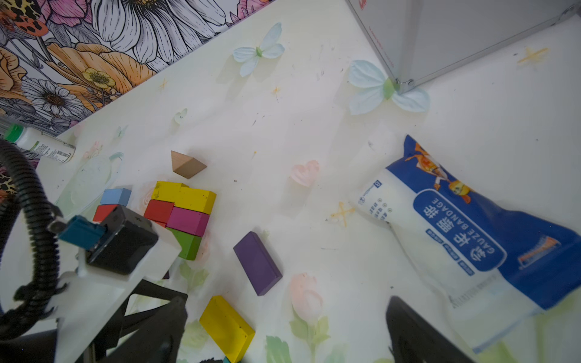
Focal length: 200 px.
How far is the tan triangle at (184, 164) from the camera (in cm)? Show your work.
Real span ≈ 4.4 cm
Opposite edges: (171, 158), (198, 172)
Span in the image = √((198 − 171)² + (172 − 158)²) = 30 px
Distance from the camera = focal length × real span / span in the image = 200 × 4.4 / 30 = 29.3 cm
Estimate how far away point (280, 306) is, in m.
0.212
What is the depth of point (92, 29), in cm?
43.6
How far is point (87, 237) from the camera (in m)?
0.139
